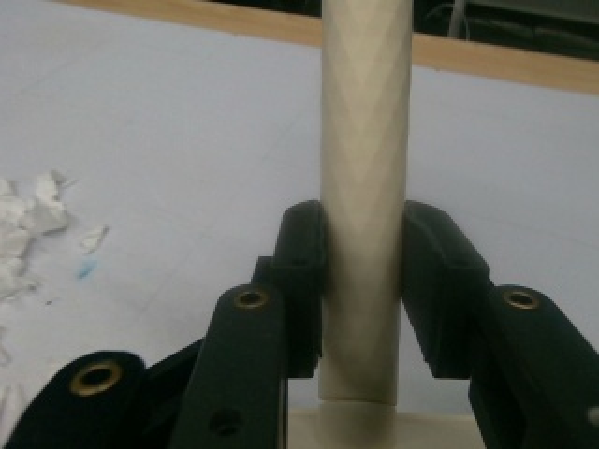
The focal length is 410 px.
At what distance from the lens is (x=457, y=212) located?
0.234 metres

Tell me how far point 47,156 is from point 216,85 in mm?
136

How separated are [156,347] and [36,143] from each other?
0.207 meters

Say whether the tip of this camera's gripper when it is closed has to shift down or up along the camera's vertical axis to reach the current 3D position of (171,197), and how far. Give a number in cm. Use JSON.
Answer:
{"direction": "up", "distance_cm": 2.3}

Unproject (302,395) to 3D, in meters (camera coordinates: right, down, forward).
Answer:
(0.002, 0.074, 0.177)

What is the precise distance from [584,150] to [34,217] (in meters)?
0.358

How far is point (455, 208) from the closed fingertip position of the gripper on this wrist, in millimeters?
147

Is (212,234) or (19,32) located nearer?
(212,234)

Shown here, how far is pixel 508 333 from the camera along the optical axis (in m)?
0.061

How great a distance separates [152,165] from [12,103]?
0.164 m

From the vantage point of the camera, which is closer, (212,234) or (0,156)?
(212,234)

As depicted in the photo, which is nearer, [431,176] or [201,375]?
[201,375]

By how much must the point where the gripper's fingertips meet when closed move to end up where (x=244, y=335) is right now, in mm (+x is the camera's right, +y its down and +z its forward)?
(-26, 11, -47)

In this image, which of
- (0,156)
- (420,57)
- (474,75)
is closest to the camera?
(0,156)

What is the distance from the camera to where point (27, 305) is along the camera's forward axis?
0.718 feet

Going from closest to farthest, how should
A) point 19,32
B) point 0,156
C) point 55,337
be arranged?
point 55,337 < point 0,156 < point 19,32

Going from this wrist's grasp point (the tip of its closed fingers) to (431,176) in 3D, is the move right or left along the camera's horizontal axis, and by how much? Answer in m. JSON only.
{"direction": "right", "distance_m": 0.068}

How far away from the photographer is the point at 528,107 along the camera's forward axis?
294mm

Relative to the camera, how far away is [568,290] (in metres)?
0.195

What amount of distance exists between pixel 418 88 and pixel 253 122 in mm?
134

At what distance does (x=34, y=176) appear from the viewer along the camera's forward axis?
287mm

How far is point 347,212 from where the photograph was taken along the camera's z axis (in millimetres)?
90

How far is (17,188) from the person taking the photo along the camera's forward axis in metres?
0.280

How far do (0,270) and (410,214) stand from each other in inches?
9.44

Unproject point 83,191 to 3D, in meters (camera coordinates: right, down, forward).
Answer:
(-0.138, -0.021, 0.272)

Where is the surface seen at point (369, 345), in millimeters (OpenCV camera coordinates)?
(16, 28, 93)

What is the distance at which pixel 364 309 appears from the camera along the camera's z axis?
9.2 cm
